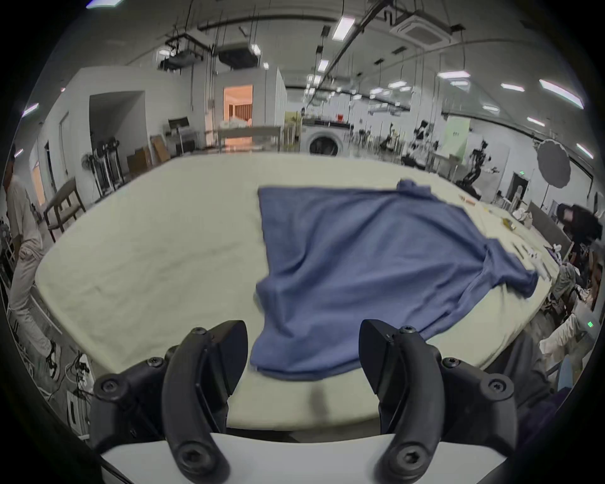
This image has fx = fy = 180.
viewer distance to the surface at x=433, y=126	480.1 centimeters
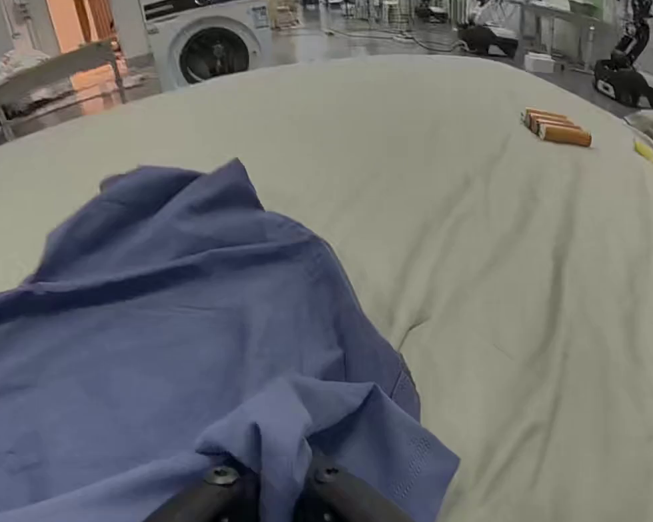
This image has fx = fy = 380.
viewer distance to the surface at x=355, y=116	49.4 centimeters
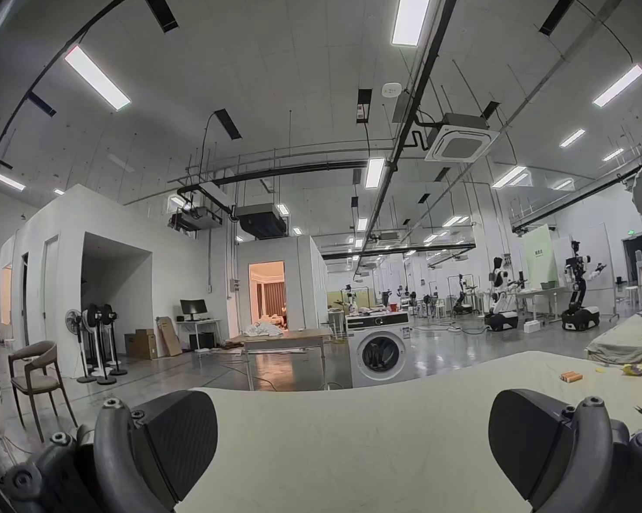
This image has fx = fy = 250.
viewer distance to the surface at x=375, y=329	216.1 centimeters
